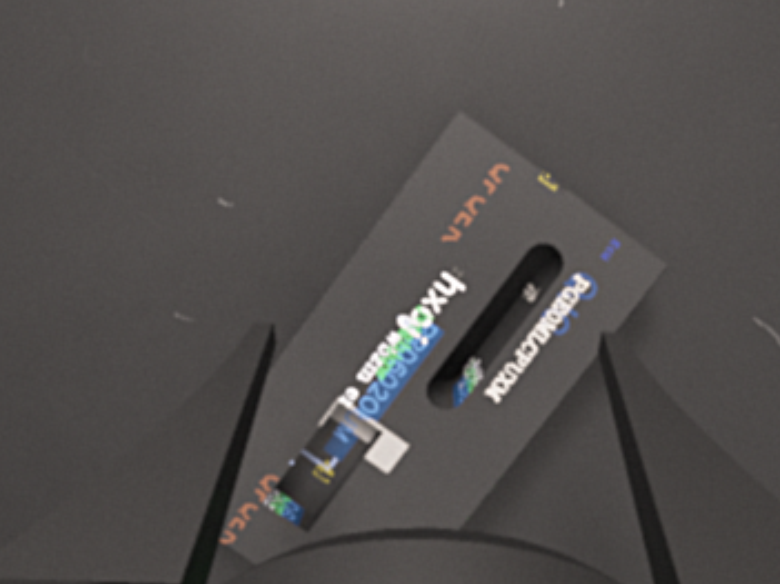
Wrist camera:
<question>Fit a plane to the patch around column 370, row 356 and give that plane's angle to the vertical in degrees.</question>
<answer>90</answer>
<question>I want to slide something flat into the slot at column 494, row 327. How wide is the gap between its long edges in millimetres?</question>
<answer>11</answer>
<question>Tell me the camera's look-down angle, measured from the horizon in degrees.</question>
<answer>78</answer>
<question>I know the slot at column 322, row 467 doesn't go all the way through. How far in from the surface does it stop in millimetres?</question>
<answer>9</answer>
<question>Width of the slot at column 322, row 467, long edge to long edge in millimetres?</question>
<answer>15</answer>
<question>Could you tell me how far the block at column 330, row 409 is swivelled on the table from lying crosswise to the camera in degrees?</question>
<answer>54</answer>
